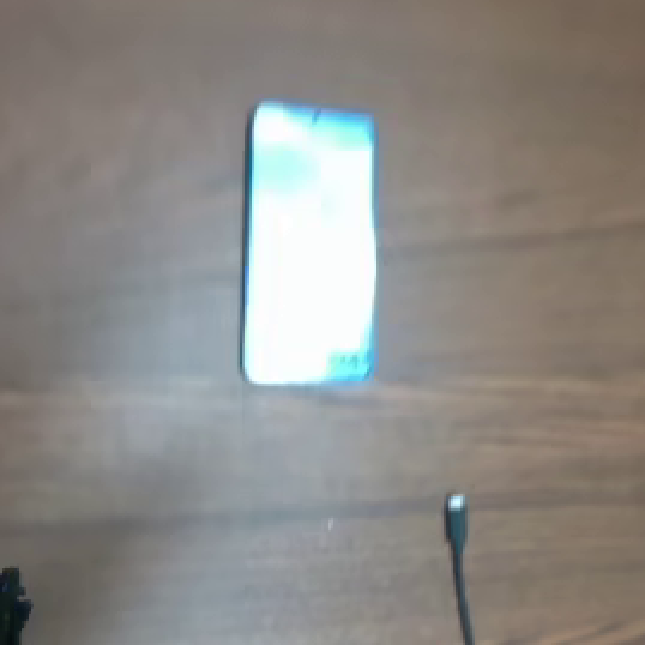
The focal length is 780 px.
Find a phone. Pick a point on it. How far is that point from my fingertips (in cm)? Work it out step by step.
Where the fingertips would meet: at (392, 629), depth ≈ 9.5 cm
Phone: at (310, 224), depth ≈ 45.4 cm
Forward = object depth - fingertip depth = 45.4 - 9.5 = 35.9 cm
Right of the fingertips ≈ -5.1 cm
Down from the fingertips ≈ -10.9 cm
Straight-line distance = √(forward² + right² + down²) = √(35.9² + (-5.1)² + (-10.9)²) = 37.9 cm
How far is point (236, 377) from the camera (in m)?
0.44
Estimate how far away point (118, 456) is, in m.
0.42
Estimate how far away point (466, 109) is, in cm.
50.5
